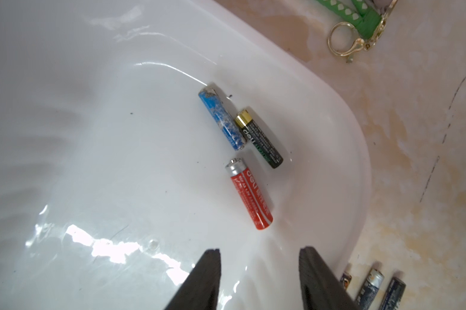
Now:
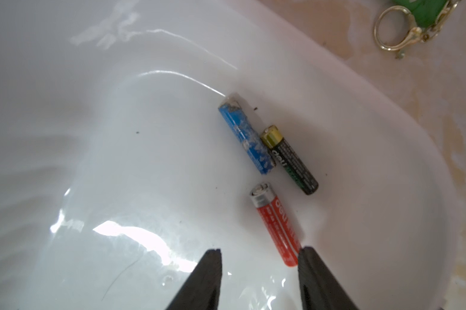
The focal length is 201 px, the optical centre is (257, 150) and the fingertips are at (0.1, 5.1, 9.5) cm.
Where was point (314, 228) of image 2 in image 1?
[281, 197]
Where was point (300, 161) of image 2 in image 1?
[267, 139]
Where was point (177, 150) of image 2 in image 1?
[164, 128]
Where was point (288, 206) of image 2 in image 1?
[258, 177]
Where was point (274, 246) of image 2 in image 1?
[246, 210]
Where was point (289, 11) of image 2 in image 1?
[260, 23]
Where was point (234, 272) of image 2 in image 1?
[213, 238]
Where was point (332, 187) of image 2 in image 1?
[294, 163]
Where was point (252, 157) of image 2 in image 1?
[226, 134]
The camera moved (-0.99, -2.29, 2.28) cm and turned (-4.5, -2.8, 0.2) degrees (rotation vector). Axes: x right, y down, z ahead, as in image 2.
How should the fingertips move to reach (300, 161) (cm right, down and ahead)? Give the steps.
Same point in image 1: (267, 139)
Lens distortion: small
Without the rotation = (267, 139) rotated by (4.5, 2.8, -0.2) degrees = (277, 123)
Shift in y = 123 - 161 = -38 px
Pixels from centre = 123 - 150 = -27 px
Depth = (focal length * move down - pixels from centre * move ahead) / shift = (201 * (-2.29) - (-27) * 2.28) / (-38) = (-460.29 - (-61.56)) / (-38) = -398.73 / (-38) = 10.5 cm
Right of the camera = (x - centre x) * depth / focal length = (300 - 257) * 10.5 / 201 = 2.2 cm
Down from the camera = (y - centre y) * depth / focal length = (161 - 150) * 10.5 / 201 = 0.6 cm
Offset = (right, down, depth) - fingertips = (2.2, 0.6, 10.5) - (0.1, 5.1, 9.5) = (2.1, -4.5, 1.0) cm
Would the fingertips close on that exact spot? no
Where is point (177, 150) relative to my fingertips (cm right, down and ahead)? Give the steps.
Same point in image 1: (164, 128)
Lens distortion: small
Without the rotation = (164, 128) rotated by (4.5, 2.8, -0.2) degrees = (175, 113)
Shift in y = 113 - 150 = -37 px
Pixels from centre = 113 - 150 = -37 px
Depth = (focal length * move down - pixels from centre * move ahead) / shift = (201 * (-2.29) - (-37) * 2.28) / (-37) = (-460.29 - (-84.36)) / (-37) = -375.93 / (-37) = 10.2 cm
Right of the camera = (x - centre x) * depth / focal length = (177 - 257) * 10.2 / 201 = -4.1 cm
Down from the camera = (y - centre y) * depth / focal length = (150 - 150) * 10.2 / 201 = 0.0 cm
Offset = (right, down, depth) - fingertips = (-4.1, 0.0, 10.2) - (0.1, 5.1, 9.5) = (-4.2, -5.1, 0.7) cm
Would the fingertips close on that exact spot? no
